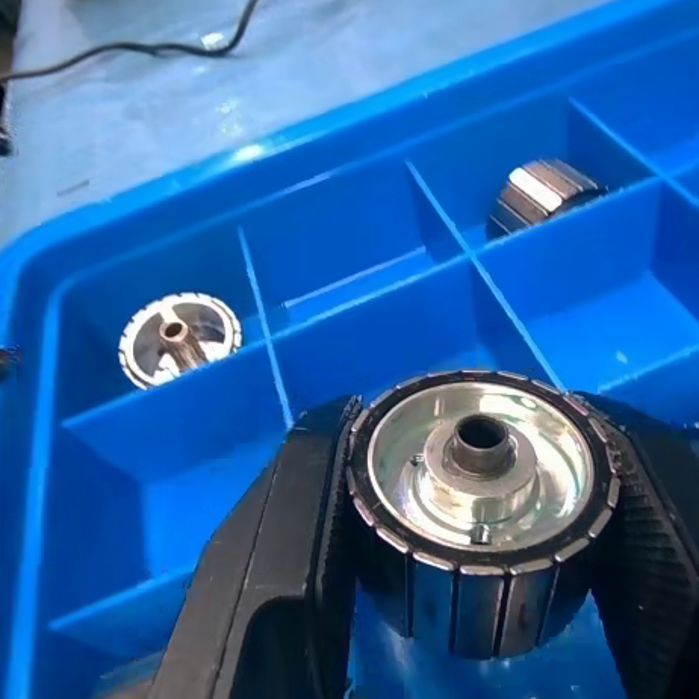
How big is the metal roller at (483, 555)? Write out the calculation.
Actual span ≈ 3.9 cm
Edges: (483, 372), (483, 657)
Apparent span = 657 - 372 = 285 px
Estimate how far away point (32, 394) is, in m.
0.13
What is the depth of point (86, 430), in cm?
13.7
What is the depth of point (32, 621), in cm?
10.1
